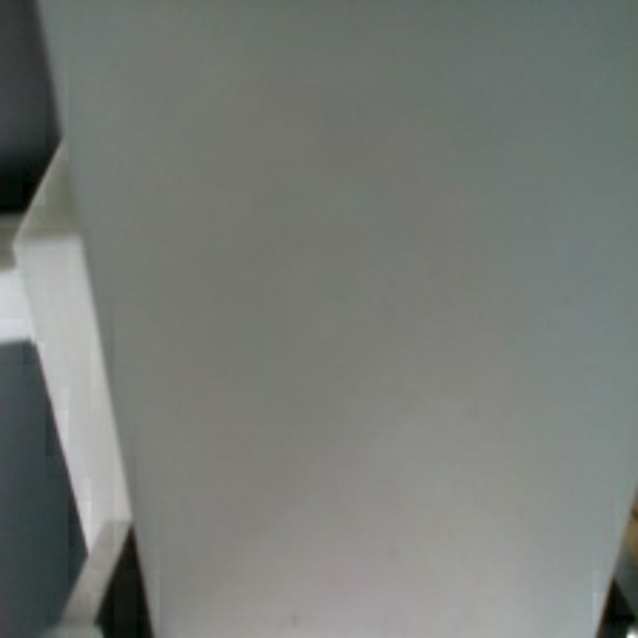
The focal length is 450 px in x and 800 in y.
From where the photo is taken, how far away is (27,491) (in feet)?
0.88

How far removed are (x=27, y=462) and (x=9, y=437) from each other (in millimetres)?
13

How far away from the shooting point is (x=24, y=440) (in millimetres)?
256

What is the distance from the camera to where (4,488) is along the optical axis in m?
0.27

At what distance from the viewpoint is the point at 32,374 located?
24.2cm

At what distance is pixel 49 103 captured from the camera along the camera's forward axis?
0.666ft

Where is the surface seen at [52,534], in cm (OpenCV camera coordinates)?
(-16.8, 7.7, 28.0)

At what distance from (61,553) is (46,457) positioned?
0.156 ft

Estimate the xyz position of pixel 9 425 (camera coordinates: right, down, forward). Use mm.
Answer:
(-175, 35, 252)

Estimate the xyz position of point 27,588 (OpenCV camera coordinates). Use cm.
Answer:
(-19.4, 10.1, 29.4)

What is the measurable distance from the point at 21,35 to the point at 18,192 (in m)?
0.04

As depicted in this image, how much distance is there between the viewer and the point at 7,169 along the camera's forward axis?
209 millimetres

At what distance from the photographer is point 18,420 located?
25.1 centimetres

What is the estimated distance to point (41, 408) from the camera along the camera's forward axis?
25.0cm

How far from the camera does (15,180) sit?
8.29 inches
